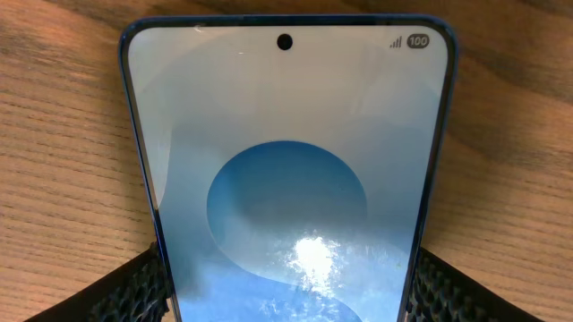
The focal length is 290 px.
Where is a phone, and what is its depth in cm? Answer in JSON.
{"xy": [289, 104], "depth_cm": 6.8}
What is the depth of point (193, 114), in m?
0.070
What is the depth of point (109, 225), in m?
0.091
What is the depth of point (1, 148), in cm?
8.1
